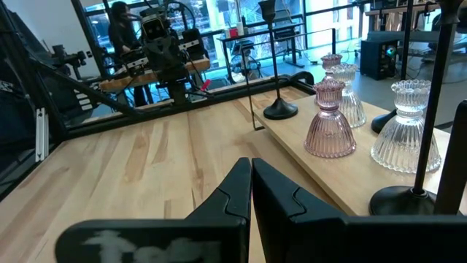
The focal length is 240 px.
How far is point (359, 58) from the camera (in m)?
4.084
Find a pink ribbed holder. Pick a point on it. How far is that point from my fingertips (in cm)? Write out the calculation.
Where the fingertips would meet: pixel (254, 171), depth ≈ 10.9 cm
Pink ribbed holder: pixel (330, 142), depth ≈ 31.0 cm
Forward = object depth - fingertip depth = 31.0 - 10.9 = 20.1 cm
Right of the fingertips ≈ 11.9 cm
Down from the fingertips ≈ -0.3 cm
Total distance = sqrt(forward^2 + right^2 + down^2) = sqrt(20.1^2 + 11.9^2 + (-0.3)^2) = 23.4 cm
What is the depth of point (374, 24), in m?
3.657
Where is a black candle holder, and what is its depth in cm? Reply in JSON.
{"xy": [398, 200], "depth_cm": 21.4}
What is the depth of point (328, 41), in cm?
502.6
